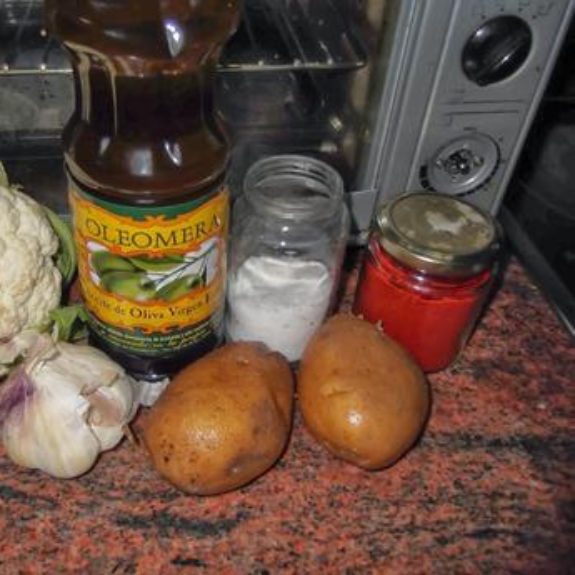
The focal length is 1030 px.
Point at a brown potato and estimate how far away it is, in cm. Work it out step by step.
Position in the image: (362, 394)
Edges: (327, 322), (394, 462)
Size in pixels = √((394 − 327)² + (462 − 322)²) = 155 px
Actual size ≈ 7.4 cm
Distance = focal length × actual size ÷ size in pixels = 1030 × 7.4 ÷ 155 = 49.2 cm
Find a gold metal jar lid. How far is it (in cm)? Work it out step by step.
Position in the image: (437, 234)
Edges: (375, 220), (499, 249)
Size in pixels = √((499 − 375)² + (249 − 220)²) = 127 px
Actual size ≈ 6.4 cm
Distance = focal length × actual size ÷ size in pixels = 1030 × 6.4 ÷ 127 = 51.9 cm
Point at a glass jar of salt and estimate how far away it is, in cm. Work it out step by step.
Position in the image: (285, 252)
Edges: (270, 347), (300, 155)
Size in pixels = √((300 − 270)² + (347 − 155)²) = 194 px
Actual size ≈ 10.1 cm
Distance = focal length × actual size ÷ size in pixels = 1030 × 10.1 ÷ 194 = 53.6 cm
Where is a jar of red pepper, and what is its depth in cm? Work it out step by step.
Position in the image: (429, 274)
Edges: (424, 370), (439, 194)
Size in pixels = √((439 − 424)² + (370 − 194)²) = 177 px
Actual size ≈ 9.0 cm
Distance = focal length × actual size ÷ size in pixels = 1030 × 9.0 ÷ 177 = 52.4 cm
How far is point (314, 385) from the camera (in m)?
0.498
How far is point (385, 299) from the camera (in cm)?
53.3
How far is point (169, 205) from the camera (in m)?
0.474
